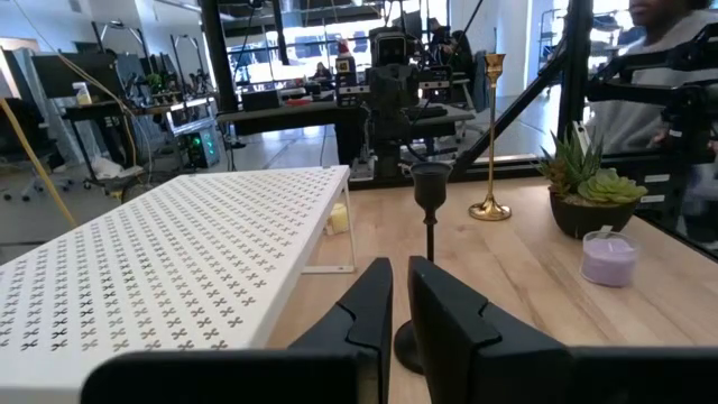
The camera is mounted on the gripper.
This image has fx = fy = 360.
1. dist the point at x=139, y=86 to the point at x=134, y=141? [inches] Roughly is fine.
27
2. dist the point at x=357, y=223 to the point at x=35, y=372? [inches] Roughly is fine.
19
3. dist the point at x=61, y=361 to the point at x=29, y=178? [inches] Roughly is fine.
223
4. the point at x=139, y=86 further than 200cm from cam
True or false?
true
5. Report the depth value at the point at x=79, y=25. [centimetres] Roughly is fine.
420
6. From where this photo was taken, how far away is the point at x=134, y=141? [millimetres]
4105
